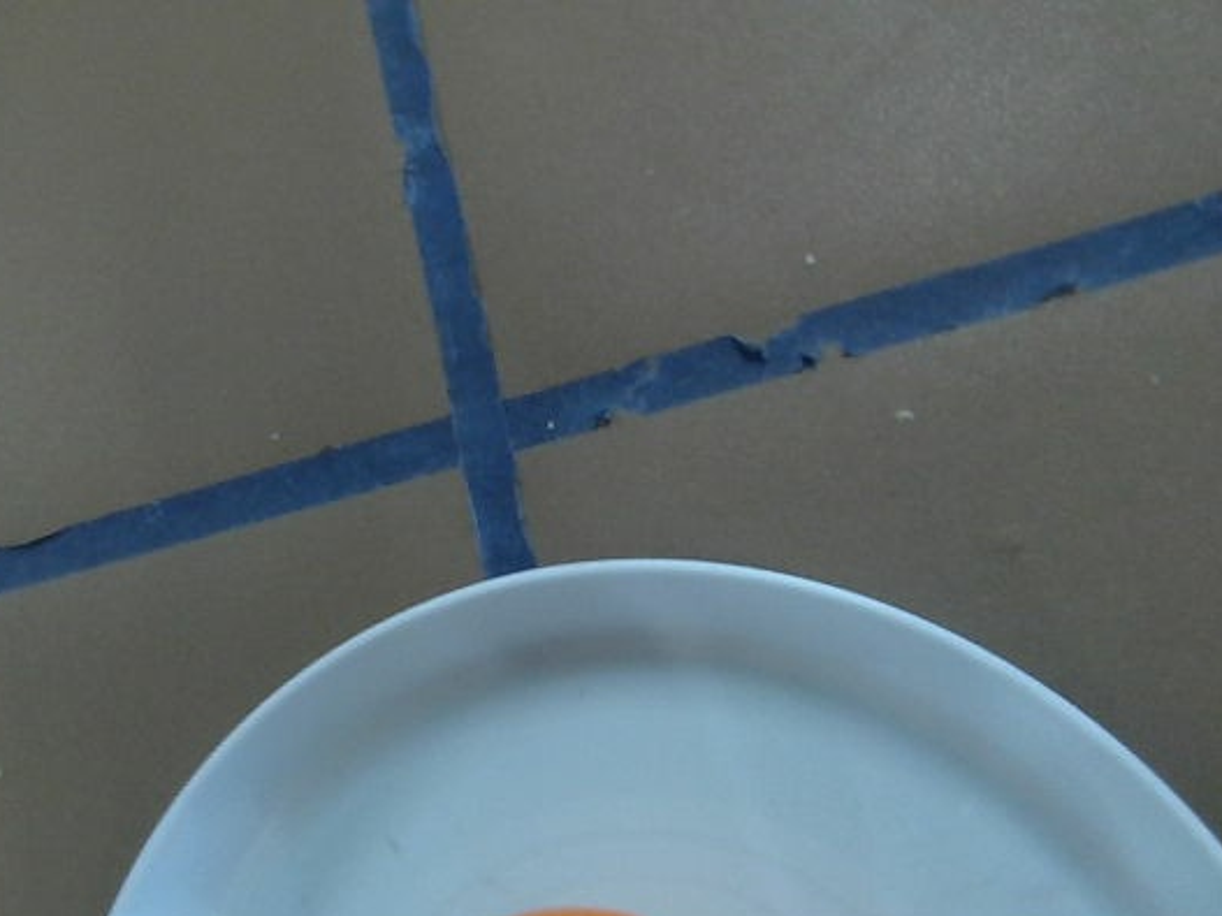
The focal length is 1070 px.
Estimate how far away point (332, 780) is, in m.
0.18
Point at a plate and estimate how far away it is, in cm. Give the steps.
Location: (710, 743)
Opposite edges: (151, 837), (1211, 837)
Size in the image = 1211 - 151 = 1060 px
Real size: about 15.7 cm
Depth = focal length * real size / size in the image = 1070 * 15.7 / 1060 = 15.8 cm
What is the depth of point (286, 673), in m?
0.20
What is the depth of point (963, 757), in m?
0.16
